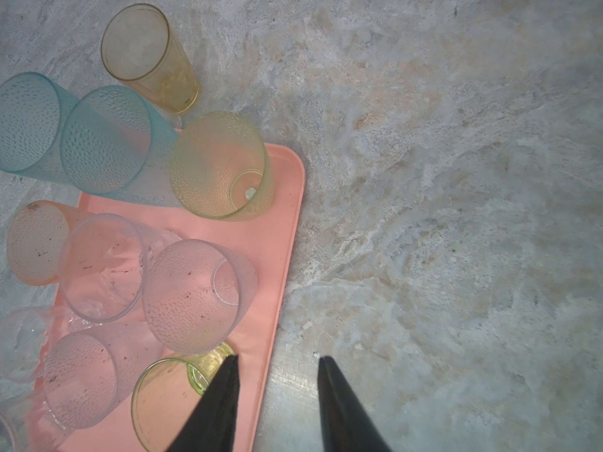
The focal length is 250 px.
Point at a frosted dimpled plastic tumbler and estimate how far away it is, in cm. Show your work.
Position in the image: (30, 106)
Edges: (23, 175), (34, 73)
Apparent size = √((34 - 23)² + (175 - 73)²) = 103 px
True size ≈ 8.0 cm
Distance = focal length · true size / apparent size = 250 · 8.0 / 103 = 19.4 cm
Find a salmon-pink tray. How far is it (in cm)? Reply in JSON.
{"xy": [261, 237], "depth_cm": 27.9}
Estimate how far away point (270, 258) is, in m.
0.275
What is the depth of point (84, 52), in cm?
35.1
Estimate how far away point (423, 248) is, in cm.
25.4
